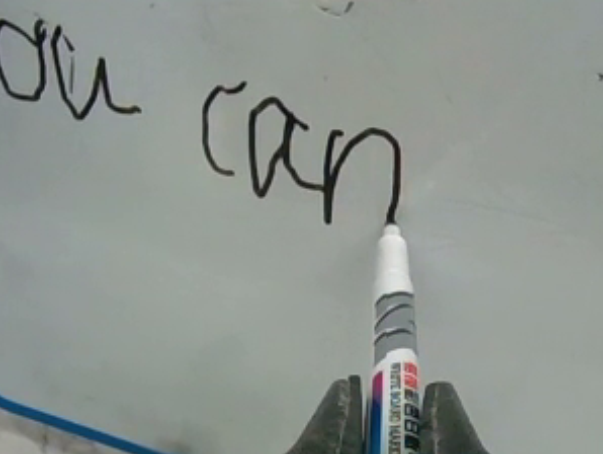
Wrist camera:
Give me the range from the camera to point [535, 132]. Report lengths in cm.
Its depth is about 19cm.

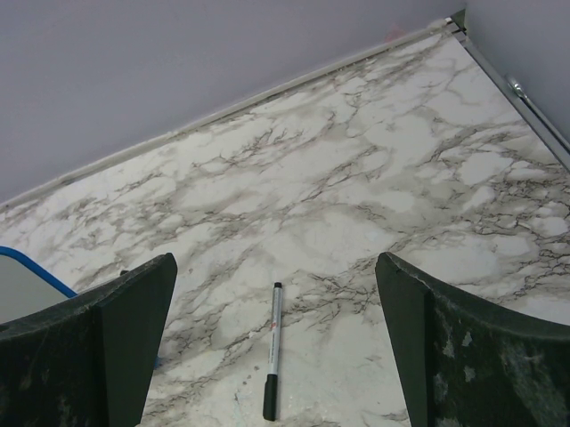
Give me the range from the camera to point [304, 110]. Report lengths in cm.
Its depth is about 57cm.

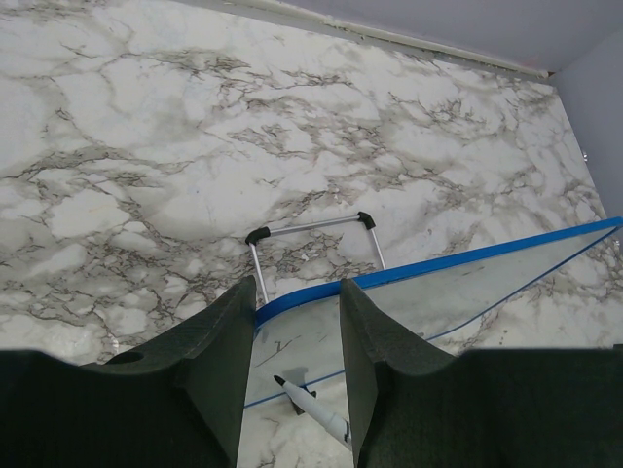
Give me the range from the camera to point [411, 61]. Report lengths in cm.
Its depth is about 58cm.

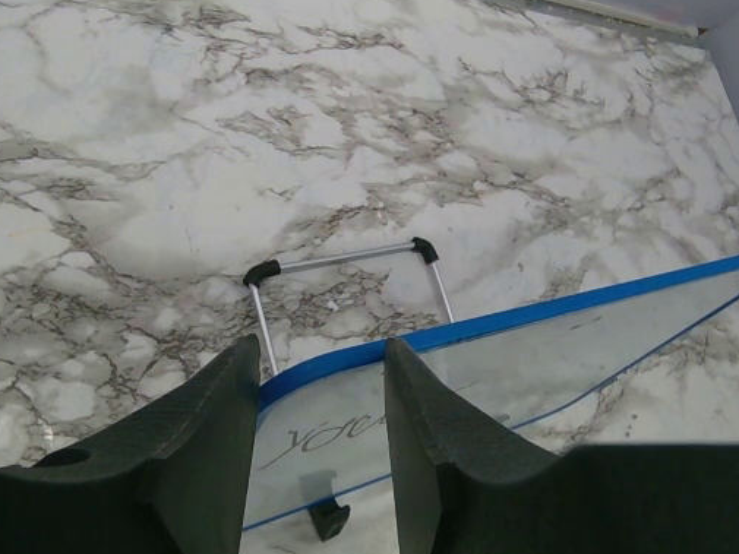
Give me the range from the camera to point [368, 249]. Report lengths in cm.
Its depth is about 43cm.

